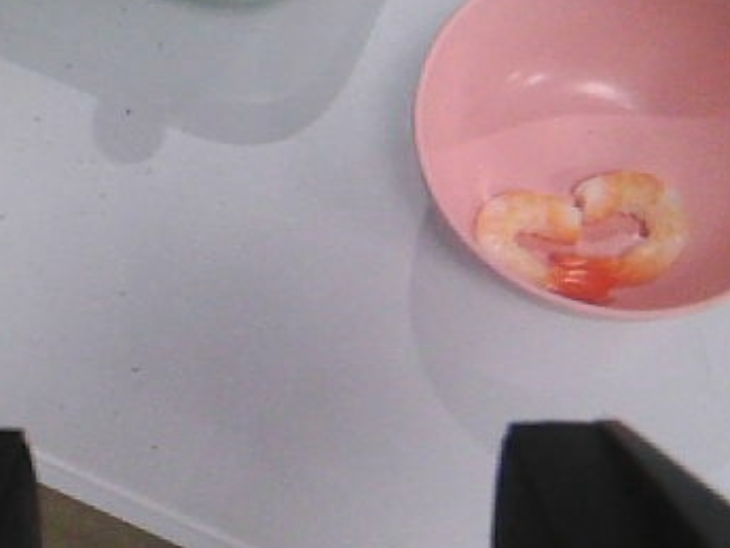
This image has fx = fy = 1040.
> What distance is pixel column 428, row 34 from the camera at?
About 0.433 meters.
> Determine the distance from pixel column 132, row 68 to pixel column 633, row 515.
About 0.356 meters.
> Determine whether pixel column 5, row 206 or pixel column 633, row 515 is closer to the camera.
Pixel column 633, row 515.
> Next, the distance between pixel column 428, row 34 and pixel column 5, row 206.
About 0.186 meters.
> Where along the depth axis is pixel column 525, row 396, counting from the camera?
About 0.391 meters.
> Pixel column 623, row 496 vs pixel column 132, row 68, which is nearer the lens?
Pixel column 623, row 496.
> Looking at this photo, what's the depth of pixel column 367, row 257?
About 0.403 meters.
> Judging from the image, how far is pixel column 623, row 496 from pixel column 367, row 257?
About 0.304 meters.
